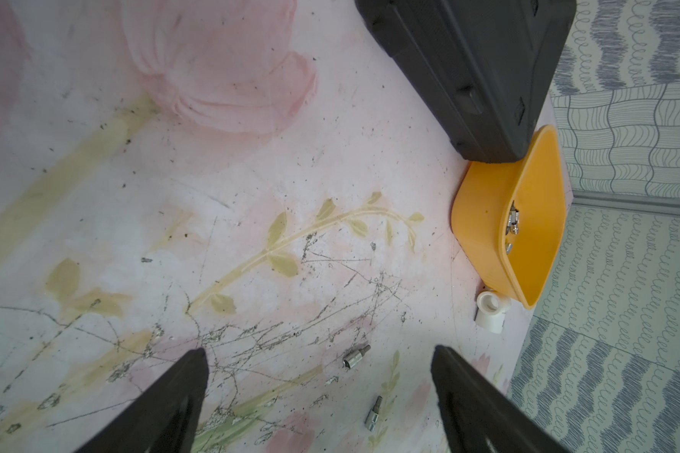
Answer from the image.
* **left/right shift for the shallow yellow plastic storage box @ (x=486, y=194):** right 18.6 centimeters
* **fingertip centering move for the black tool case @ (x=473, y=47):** right 10.9 centimeters; up 10.7 centimeters
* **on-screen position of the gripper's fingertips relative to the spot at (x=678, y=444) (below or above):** above
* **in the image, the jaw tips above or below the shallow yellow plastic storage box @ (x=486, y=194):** below
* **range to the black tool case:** 18.2 centimeters
